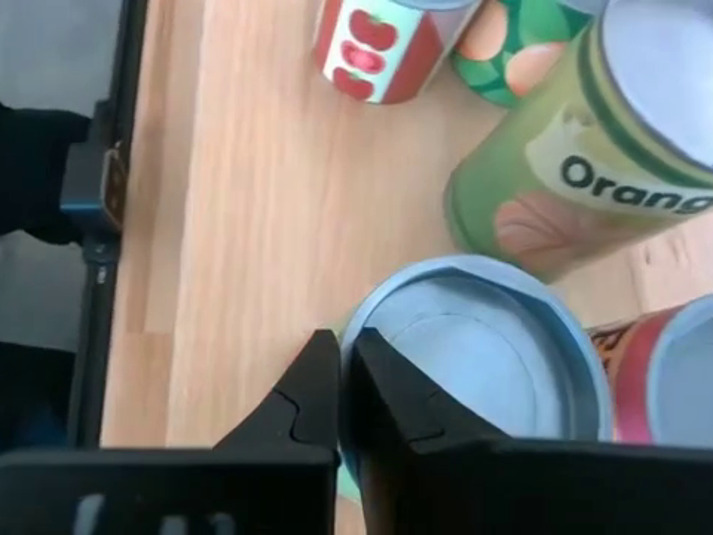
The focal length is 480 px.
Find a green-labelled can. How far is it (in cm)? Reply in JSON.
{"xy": [621, 150], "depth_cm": 12.3}
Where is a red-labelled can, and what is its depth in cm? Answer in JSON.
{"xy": [383, 42], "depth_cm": 18.3}
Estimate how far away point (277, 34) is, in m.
0.225
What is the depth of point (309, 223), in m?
0.202
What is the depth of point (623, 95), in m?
0.117
